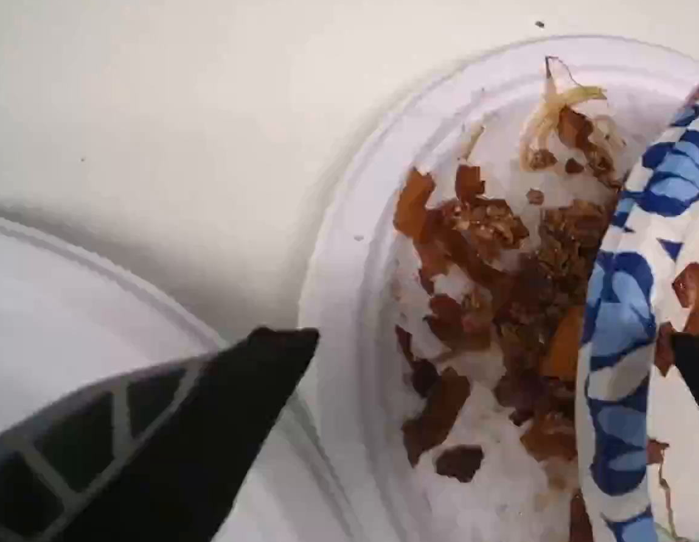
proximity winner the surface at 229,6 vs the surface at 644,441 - the surface at 644,441
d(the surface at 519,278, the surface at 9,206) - 16.1cm
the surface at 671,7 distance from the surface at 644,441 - 25.0cm
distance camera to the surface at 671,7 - 26.6cm
